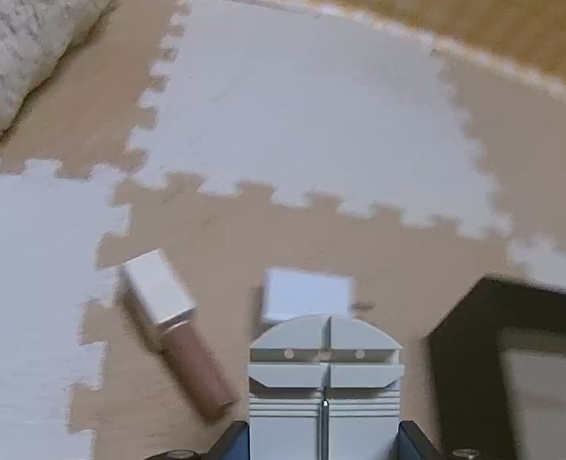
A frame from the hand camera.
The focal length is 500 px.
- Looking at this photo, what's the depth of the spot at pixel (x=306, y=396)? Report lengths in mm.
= 131
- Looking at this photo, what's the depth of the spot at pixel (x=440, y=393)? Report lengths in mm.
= 257
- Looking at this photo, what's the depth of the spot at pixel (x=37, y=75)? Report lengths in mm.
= 324
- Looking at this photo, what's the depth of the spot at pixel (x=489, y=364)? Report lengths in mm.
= 216
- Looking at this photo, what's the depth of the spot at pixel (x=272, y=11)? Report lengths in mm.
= 515
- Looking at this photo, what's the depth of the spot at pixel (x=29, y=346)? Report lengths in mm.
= 230
